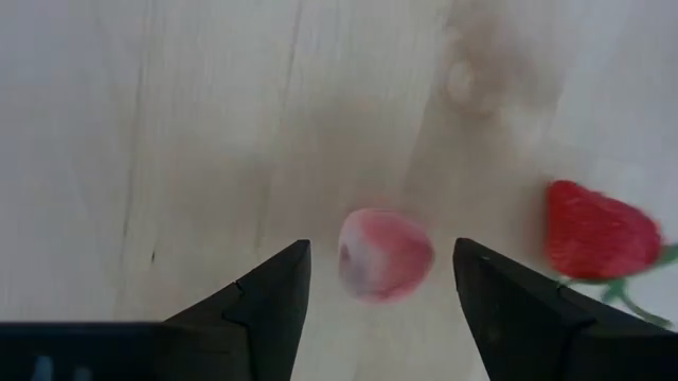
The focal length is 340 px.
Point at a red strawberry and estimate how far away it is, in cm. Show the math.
Pixel: (604, 237)
Edge pixels: (603, 279), (604, 196)
Span in pixels = √((604 − 603)² + (279 − 196)²) = 83 px
True span ≈ 2.7 cm
Distance = focal length × true span / span in pixels = 340 × 2.7 / 83 = 11.1 cm
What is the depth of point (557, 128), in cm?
12.7
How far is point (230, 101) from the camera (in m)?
0.113
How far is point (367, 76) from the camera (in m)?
0.116
